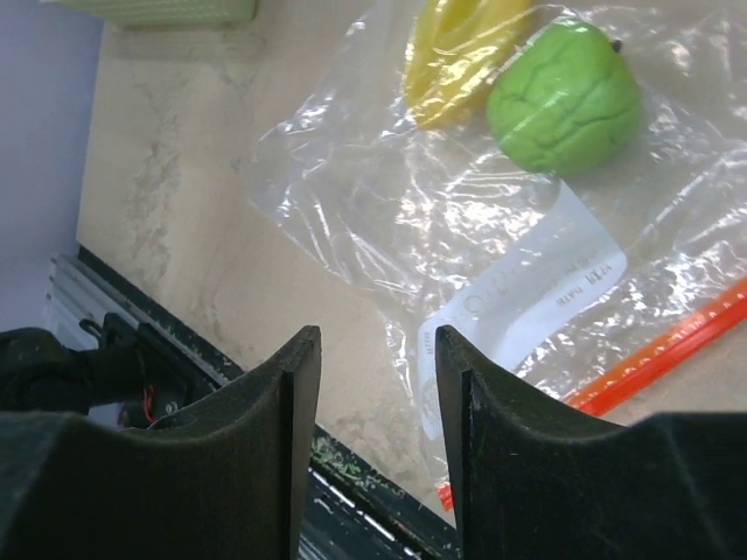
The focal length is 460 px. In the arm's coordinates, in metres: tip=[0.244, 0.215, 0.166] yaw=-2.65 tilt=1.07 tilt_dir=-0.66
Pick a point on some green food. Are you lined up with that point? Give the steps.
Green food: at (564, 105)
Spot straight below the gripper: (503, 322)
Gap right in the image ≈ 0.039 m
Gap up in the image ≈ 0.096 m
Image right, in the arm's axes = (cos(yaw), sin(yaw)) = (cos(-2.65), sin(-2.65)) = (-0.882, -0.472)
Image up, in the arm's axes = (-sin(yaw), cos(yaw)) = (0.472, -0.882)
Move = gap right × image right + gap up × image up = 0.039 × (-0.882, -0.472) + 0.096 × (0.472, -0.882) = (0.011, -0.103) m
Target = tip + move = (0.244, 0.215) + (0.011, -0.103) = (0.255, 0.112) m
Length of the move = √(0.011² + (-0.103)²) = 0.104 m
Lined up (within 0.02 m)? 0.104 ≥ 0.02, so no
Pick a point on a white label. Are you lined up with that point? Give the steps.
White label: at (566, 263)
Spot straight below the gripper: (503, 322)
Gap right in the image ≈ 0.030 m
Gap up in the image ≈ 0.029 m
Image right, in the arm's axes = (cos(yaw), sin(yaw)) = (cos(-2.65), sin(-2.65)) = (-0.882, -0.472)
Image up, in the arm's axes = (-sin(yaw), cos(yaw)) = (0.472, -0.882)
Move = gap right × image right + gap up × image up = 0.030 × (-0.882, -0.472) + 0.029 × (0.472, -0.882) = (-0.013, -0.040) m
Target = tip + move = (0.244, 0.215) + (-0.013, -0.040) = (0.231, 0.175) m
Length of the move = √((-0.013)² + (-0.040)²) = 0.042 m
Lined up (within 0.02 m)? 0.042 ≥ 0.02, so no
